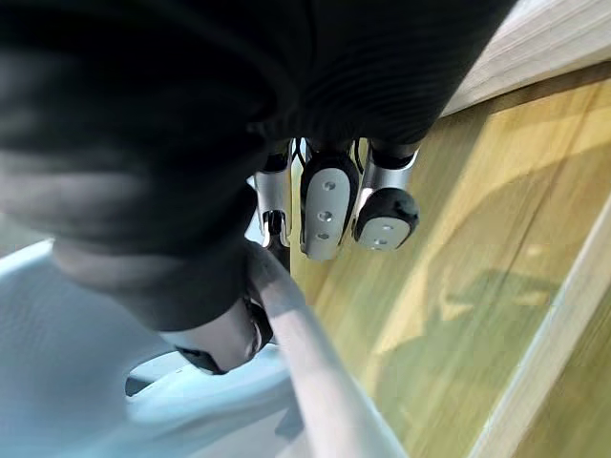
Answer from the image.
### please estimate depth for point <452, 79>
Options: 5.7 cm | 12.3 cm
5.7 cm

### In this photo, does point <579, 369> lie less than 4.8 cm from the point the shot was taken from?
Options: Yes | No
No

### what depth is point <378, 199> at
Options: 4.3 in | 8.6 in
4.3 in

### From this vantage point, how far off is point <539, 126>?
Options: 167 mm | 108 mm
108 mm

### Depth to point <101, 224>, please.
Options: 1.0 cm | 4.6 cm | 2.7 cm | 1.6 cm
4.6 cm

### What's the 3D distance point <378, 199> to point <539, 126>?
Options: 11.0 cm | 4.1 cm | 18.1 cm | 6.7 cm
6.7 cm

